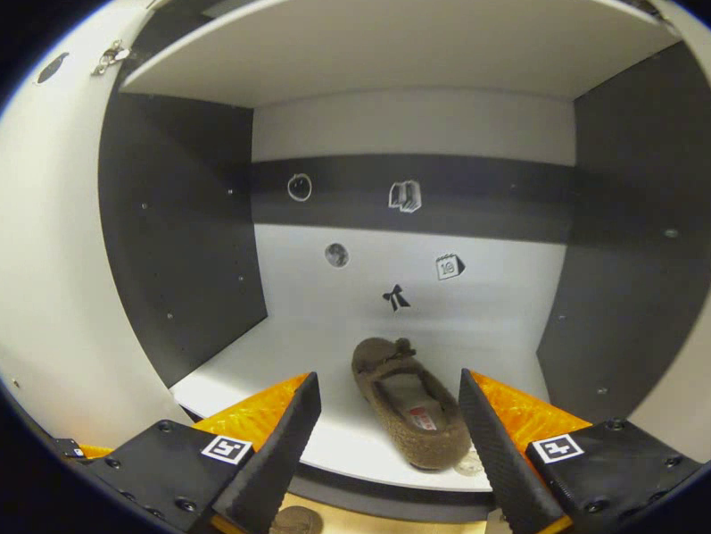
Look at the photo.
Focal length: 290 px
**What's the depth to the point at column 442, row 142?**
approx. 33.1cm

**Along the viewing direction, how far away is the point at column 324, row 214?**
approx. 42.8cm

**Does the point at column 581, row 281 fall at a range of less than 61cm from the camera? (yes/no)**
yes

